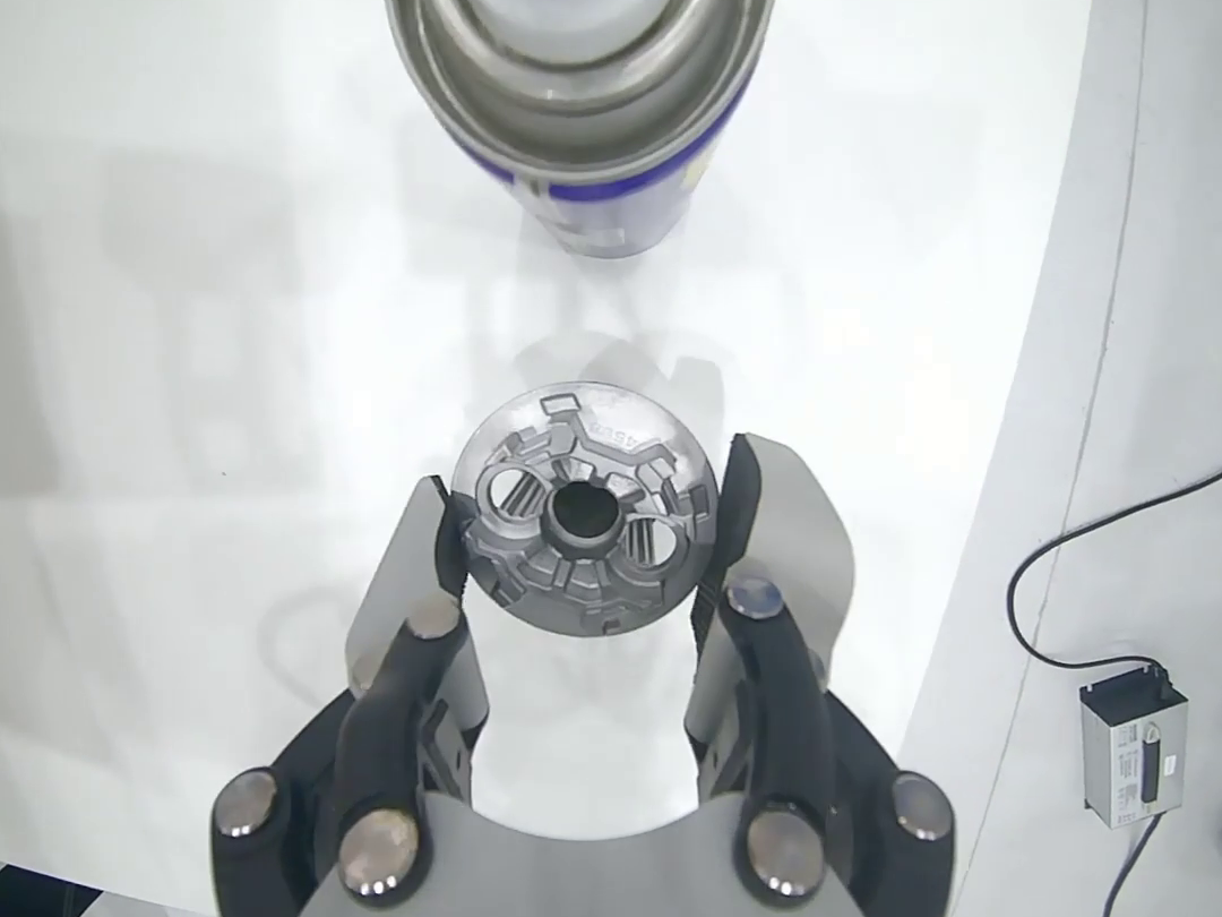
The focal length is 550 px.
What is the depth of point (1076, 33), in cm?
12.6
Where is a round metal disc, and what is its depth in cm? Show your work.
Pixel: (571, 514)
Edges: (463, 534), (715, 482)
Span in the image = √((715 - 463)² + (534 - 482)²) = 257 px
Actual span ≈ 5.0 cm
Depth = focal length · actual span / span in the image = 550 · 5.0 / 257 = 10.7 cm
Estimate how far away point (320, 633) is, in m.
0.20
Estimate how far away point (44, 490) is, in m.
0.19
